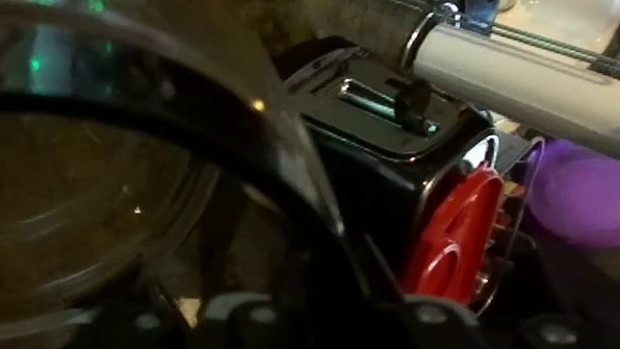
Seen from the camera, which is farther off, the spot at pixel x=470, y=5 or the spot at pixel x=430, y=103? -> The spot at pixel x=470, y=5.
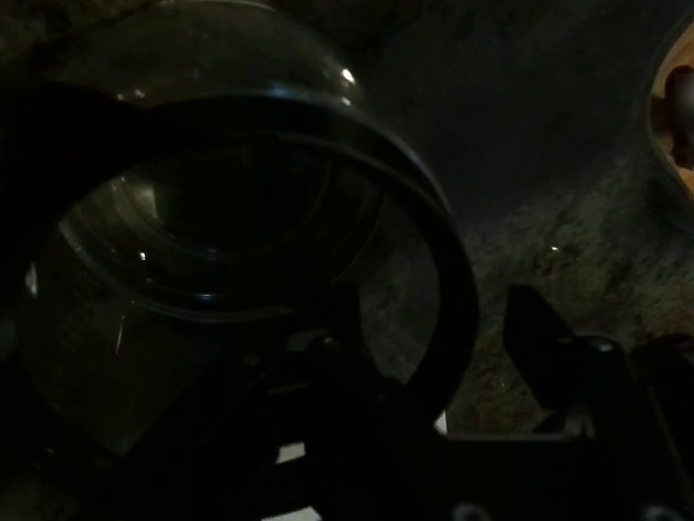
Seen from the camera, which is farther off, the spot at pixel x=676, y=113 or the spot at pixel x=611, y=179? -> The spot at pixel x=676, y=113.
